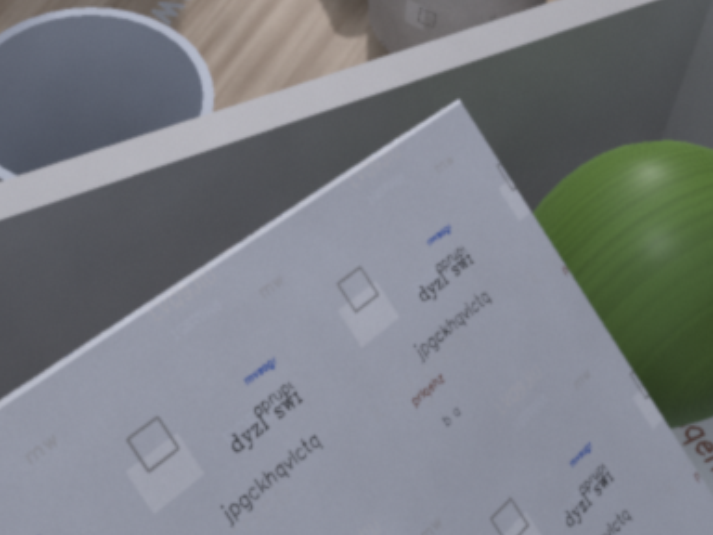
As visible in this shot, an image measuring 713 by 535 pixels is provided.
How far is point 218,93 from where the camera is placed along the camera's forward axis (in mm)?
509

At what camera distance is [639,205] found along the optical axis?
0.32 meters

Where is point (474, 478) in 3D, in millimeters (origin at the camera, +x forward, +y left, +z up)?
(268, -23, -42)

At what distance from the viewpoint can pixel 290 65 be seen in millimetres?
520

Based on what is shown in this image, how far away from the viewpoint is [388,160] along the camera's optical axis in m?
0.28

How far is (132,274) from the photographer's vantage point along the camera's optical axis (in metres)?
0.36

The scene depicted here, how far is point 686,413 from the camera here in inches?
13.19

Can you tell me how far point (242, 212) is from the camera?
1.195 ft

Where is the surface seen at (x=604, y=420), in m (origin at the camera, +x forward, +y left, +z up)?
(0.293, -0.054, -0.033)

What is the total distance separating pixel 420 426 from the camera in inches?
10.42

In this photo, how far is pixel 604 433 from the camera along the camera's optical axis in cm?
29.2
